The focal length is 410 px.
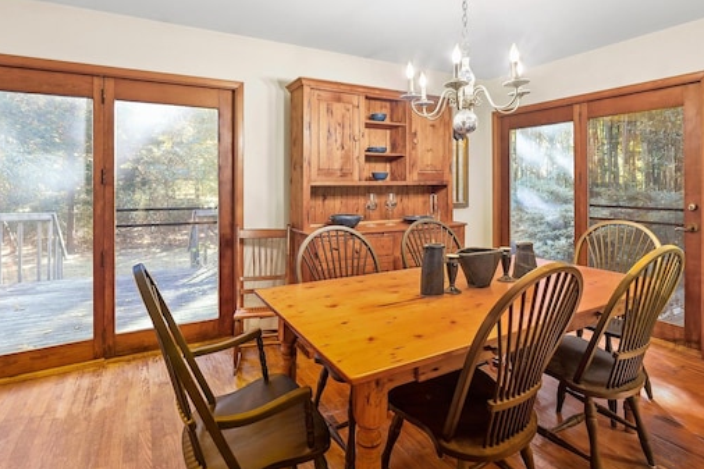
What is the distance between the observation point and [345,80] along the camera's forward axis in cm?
375

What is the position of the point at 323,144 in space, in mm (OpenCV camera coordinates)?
(-237, -752, 3357)

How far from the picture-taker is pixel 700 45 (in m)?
2.91

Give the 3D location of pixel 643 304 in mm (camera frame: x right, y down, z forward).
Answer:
(1170, 277, 1658)

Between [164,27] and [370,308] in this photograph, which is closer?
[370,308]

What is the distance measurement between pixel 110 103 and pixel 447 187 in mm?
2977

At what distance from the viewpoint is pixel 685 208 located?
3.13m

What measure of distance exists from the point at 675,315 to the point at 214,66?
4.14m

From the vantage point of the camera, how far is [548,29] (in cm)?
308

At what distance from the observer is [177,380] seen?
1.20 m

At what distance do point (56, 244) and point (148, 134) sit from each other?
1.00 metres

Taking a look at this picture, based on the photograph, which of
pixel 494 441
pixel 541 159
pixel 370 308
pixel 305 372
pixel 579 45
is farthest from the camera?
pixel 541 159

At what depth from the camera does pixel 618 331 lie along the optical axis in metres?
2.49

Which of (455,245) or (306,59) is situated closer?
(455,245)

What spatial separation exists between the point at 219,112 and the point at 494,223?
3.12 meters

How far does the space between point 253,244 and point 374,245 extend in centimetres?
102

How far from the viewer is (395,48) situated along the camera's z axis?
3.52m

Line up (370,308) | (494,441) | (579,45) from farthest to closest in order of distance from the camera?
(579,45), (370,308), (494,441)

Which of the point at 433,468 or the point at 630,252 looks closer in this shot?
the point at 433,468

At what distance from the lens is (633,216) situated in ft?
11.2

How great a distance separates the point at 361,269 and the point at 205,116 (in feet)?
5.87

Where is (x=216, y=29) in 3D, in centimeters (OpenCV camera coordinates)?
(-106, -160, 314)

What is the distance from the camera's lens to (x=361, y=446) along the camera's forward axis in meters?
1.22
